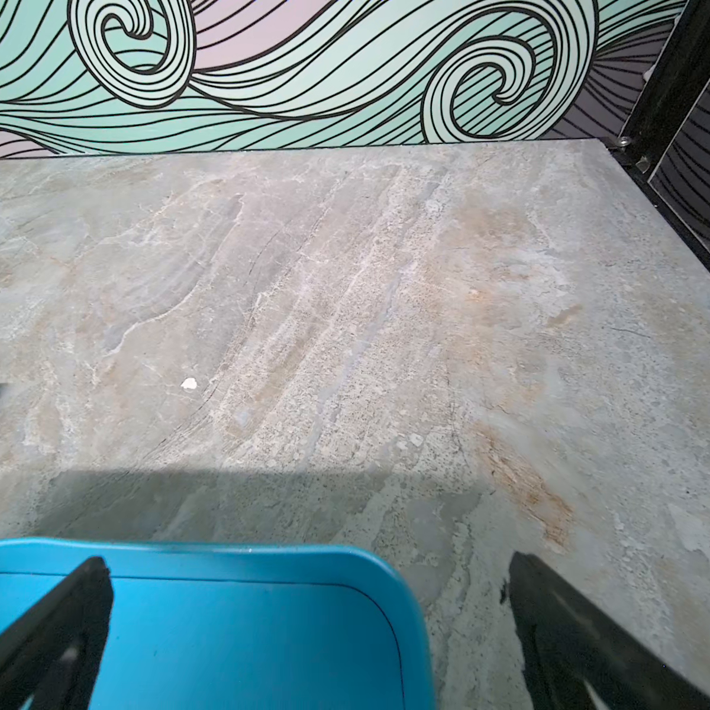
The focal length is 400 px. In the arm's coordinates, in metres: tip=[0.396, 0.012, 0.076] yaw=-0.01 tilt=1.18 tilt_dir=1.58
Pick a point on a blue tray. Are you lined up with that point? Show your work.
Blue tray: at (238, 627)
Going straight down, the gripper lands at: (308, 628)
Offset right in the image ≈ -0.026 m
Offset up in the image ≈ 0.001 m
Image right, in the arm's axes = (cos(yaw), sin(yaw)) = (cos(-0.01), sin(-0.01)) = (1.000, -0.010)
Image up, in the arm's axes = (-sin(yaw), cos(yaw)) = (0.010, 1.000)
Move = offset right × image right + offset up × image up = -0.026 × (1.000, -0.010) + 0.001 × (0.010, 1.000) = (-0.026, 0.001) m
Goal = tip + move = (0.396, 0.012) + (-0.026, 0.001) = (0.370, 0.013) m
Length of the move = √((-0.026)² + 0.001²) = 0.026 m
Lined up (within 0.02 m)? 0.026 ≥ 0.02, so no
